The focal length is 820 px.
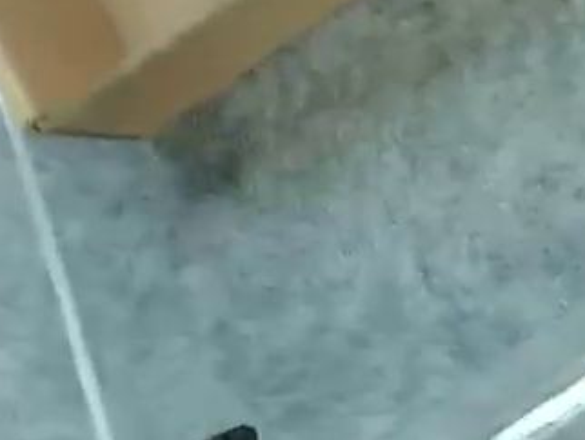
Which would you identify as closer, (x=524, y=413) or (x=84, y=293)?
(x=524, y=413)

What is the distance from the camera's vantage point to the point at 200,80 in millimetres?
178

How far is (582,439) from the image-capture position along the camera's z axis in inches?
6.38

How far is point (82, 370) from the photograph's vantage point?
21.9 cm

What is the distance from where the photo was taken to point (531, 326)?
0.165 meters

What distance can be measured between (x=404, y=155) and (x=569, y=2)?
0.142ft

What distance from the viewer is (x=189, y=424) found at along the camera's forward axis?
20.5cm

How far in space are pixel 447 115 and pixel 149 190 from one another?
0.076 metres

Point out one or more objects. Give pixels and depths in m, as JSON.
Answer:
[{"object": "tube", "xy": [66, 302], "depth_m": 0.219}]

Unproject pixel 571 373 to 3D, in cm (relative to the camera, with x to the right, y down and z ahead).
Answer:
(5.7, 3.1, 16.3)

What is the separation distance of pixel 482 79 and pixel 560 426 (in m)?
0.073

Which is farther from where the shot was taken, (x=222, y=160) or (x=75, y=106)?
(x=222, y=160)

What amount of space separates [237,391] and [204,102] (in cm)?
6.9

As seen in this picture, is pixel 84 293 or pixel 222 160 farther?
pixel 84 293

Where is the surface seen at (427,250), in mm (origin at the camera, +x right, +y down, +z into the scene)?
(29, 6, 174)

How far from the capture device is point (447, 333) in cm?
17.3

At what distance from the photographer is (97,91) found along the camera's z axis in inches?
6.34

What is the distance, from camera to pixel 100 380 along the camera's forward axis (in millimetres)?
216
